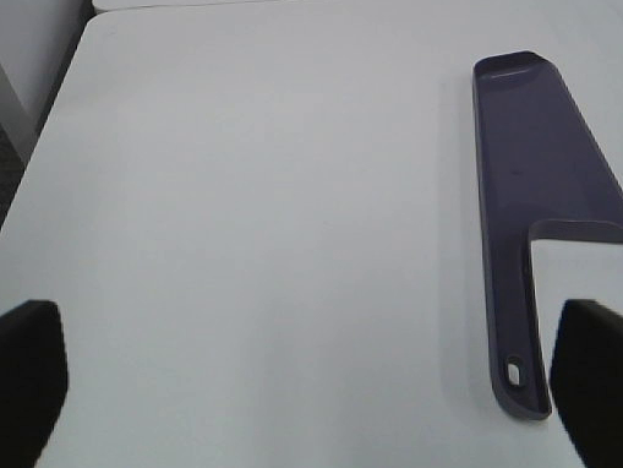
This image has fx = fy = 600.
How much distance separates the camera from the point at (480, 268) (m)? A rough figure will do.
0.44 m
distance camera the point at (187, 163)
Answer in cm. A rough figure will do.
52 cm
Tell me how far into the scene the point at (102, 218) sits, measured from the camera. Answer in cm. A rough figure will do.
49 cm
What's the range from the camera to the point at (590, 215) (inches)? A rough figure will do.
18 in
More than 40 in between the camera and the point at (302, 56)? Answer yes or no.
No
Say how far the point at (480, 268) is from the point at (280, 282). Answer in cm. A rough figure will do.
14 cm
